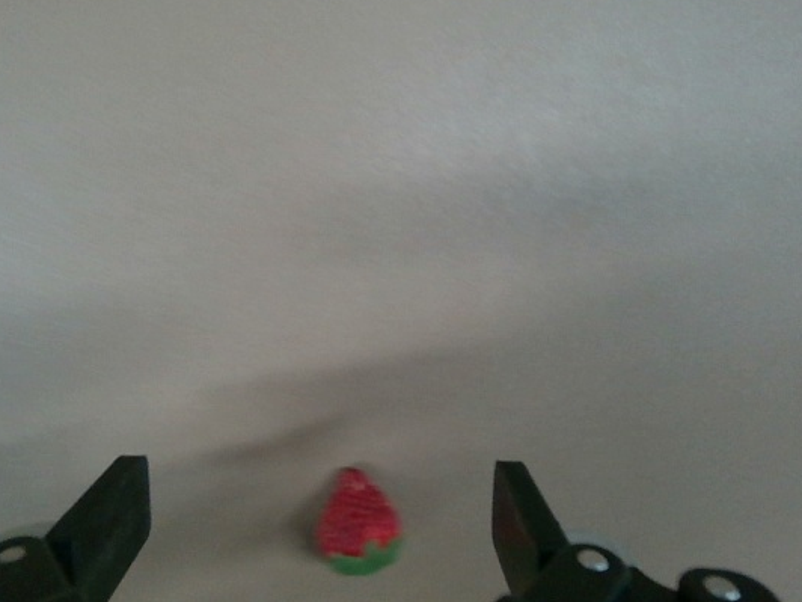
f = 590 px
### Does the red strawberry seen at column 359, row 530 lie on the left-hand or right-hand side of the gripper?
The lateral correction needed for the red strawberry seen at column 359, row 530 is to the right.

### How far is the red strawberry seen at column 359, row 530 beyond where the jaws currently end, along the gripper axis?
The remaining forward travel before the fingers are even with the red strawberry seen at column 359, row 530 is 4.5 cm.

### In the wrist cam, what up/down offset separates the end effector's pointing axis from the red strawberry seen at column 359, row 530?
In the wrist camera image, the vertical offset of the red strawberry seen at column 359, row 530 from the gripper's pointing line is 3.5 cm down.

